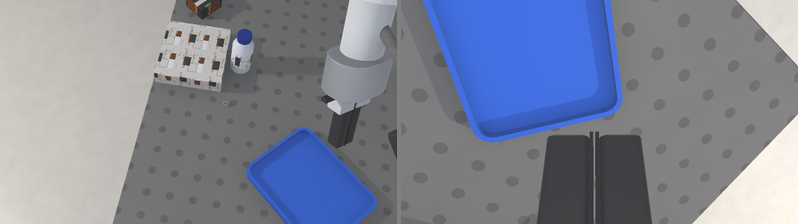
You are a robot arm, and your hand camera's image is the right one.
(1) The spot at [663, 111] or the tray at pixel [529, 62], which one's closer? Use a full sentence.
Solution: Measured from the camera, the closer of the tray at pixel [529, 62] and the spot at [663, 111] is the tray at pixel [529, 62].
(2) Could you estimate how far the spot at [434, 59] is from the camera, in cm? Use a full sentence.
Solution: In this image, the depth of the spot at [434, 59] is roughly 30.5 centimeters.
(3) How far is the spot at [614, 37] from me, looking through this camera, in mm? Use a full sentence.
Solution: Relative to the camera, the spot at [614, 37] sits at a depth of 318 millimeters.
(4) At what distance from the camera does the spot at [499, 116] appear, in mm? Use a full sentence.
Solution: The distance from the camera to the spot at [499, 116] is 338 millimeters.
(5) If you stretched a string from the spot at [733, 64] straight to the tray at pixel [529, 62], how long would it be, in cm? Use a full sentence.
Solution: The distance of the spot at [733, 64] from the tray at pixel [529, 62] is about 23.4 centimeters.
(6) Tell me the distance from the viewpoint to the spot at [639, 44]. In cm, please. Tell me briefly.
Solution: The spot at [639, 44] sits 34.1 centimeters from the camera.
